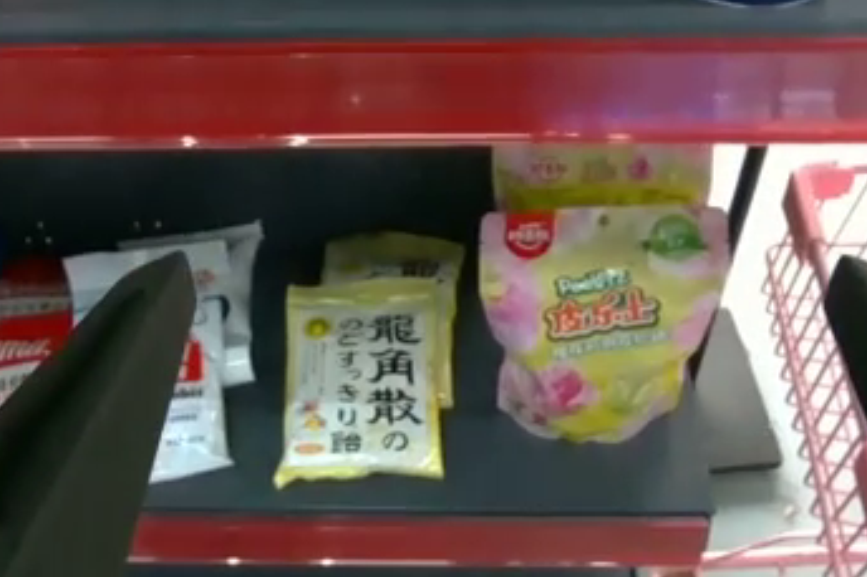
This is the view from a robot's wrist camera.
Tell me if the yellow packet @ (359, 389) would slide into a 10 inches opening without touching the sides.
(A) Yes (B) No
(A) Yes
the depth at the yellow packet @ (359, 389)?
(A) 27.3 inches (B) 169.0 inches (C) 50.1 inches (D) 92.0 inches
(A) 27.3 inches
